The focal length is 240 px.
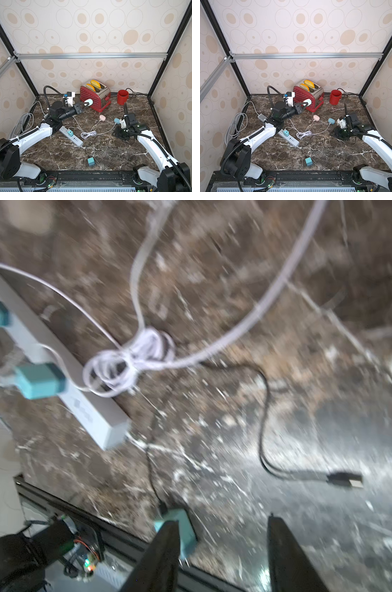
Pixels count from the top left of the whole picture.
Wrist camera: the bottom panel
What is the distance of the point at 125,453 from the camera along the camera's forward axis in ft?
1.178

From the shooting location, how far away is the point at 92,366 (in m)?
0.310

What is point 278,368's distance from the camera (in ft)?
0.628

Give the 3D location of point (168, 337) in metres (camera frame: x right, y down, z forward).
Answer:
(-0.028, -0.057, 0.256)

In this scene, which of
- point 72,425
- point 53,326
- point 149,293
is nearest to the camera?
point 149,293

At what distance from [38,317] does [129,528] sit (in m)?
0.359

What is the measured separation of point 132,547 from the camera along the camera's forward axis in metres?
0.401

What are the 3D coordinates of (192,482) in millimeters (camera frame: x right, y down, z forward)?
(-2, 96, 285)

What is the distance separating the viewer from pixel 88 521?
1.568 ft

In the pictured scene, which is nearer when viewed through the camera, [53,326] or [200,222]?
[200,222]

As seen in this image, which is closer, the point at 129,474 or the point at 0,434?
the point at 129,474

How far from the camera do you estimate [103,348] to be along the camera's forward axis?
336mm

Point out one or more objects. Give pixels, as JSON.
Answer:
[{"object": "thin black cable", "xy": [266, 405]}]

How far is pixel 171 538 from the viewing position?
84 mm

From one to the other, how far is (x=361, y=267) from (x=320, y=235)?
0.035 metres

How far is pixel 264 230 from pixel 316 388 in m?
0.120

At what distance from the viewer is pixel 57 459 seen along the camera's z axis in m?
0.515

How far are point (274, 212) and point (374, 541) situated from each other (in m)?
0.247
